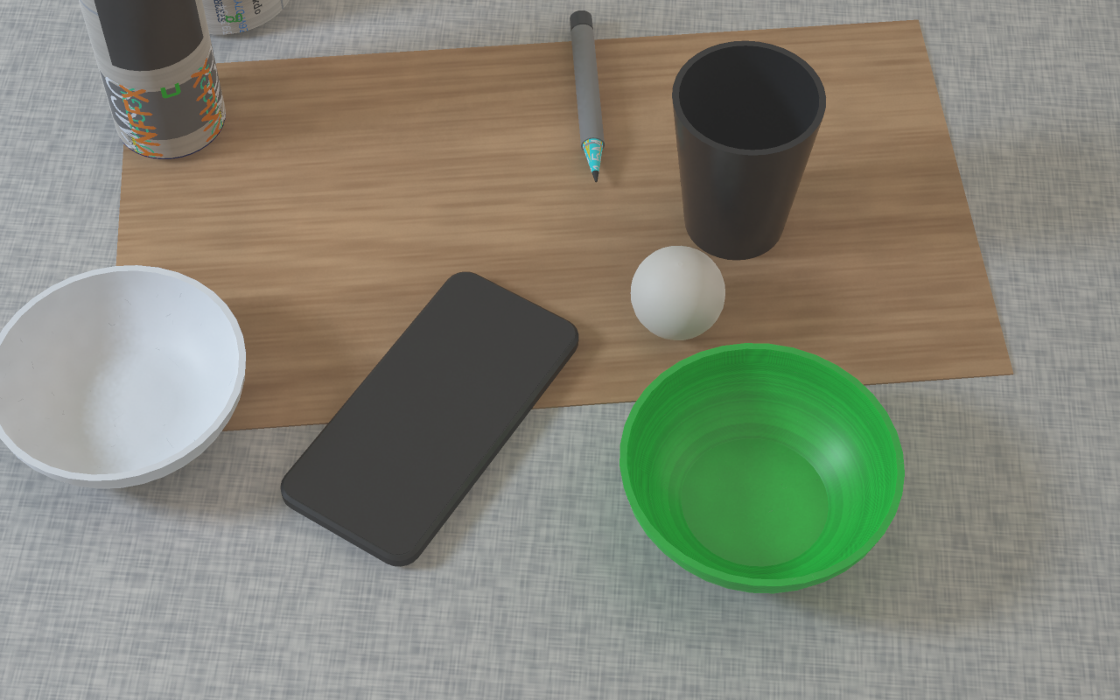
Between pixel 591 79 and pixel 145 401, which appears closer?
pixel 145 401

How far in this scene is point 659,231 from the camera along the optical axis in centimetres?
87.7

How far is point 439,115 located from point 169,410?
0.678ft

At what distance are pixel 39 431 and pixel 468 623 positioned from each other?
204 mm

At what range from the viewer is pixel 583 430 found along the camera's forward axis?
81.5 centimetres

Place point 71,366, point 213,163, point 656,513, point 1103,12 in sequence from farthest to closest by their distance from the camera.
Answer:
point 1103,12 → point 213,163 → point 71,366 → point 656,513

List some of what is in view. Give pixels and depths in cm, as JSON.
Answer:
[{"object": "cup", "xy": [743, 115], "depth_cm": 85.8}, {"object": "bowl", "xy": [761, 467], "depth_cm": 80.0}]

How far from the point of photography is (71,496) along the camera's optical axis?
2.614 feet

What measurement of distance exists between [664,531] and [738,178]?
0.513ft

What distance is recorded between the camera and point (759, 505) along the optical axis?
2.590 ft

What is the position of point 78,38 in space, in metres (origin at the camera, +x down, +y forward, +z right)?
(-0.157, 0.950, -0.243)

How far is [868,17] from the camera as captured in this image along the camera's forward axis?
95.8 centimetres

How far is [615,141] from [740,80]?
0.09m

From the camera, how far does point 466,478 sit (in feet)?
2.60

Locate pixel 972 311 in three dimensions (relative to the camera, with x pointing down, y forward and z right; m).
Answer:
(-0.017, 0.850, 0.186)

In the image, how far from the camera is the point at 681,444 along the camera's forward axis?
2.624 ft

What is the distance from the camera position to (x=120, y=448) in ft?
2.64

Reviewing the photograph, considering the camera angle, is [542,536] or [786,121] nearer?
[542,536]
